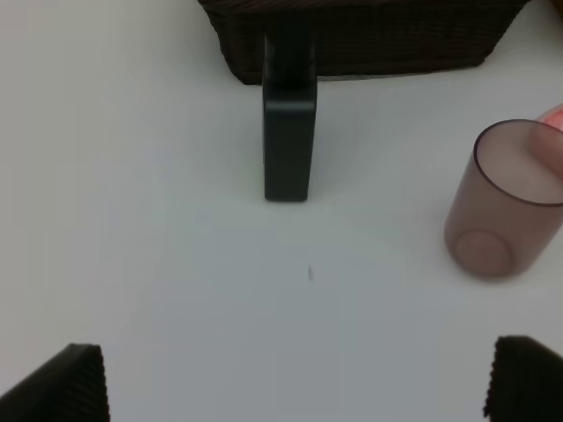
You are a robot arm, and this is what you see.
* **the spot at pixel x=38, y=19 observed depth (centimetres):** 57.0
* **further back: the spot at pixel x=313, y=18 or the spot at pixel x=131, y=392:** spot at pixel x=313, y=18
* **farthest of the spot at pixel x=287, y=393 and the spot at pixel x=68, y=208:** spot at pixel x=68, y=208
